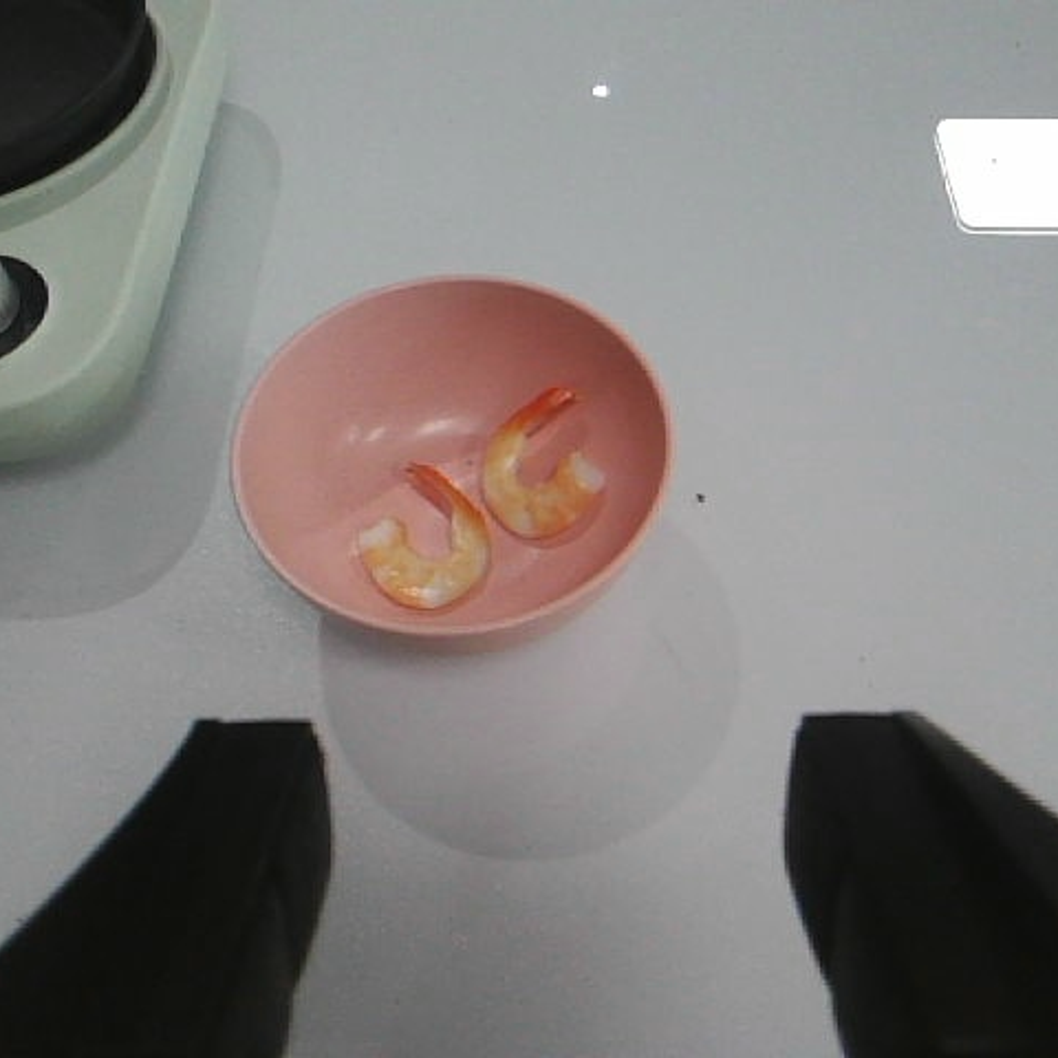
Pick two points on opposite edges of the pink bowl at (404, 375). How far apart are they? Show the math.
Actual span ≈ 13.1 cm
Edges: (240, 418), (661, 495)
Apparent span = √((661 - 240)² + (495 - 418)²) = 428 px
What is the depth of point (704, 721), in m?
0.343
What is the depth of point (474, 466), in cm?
38.3
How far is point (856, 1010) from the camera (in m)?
0.092
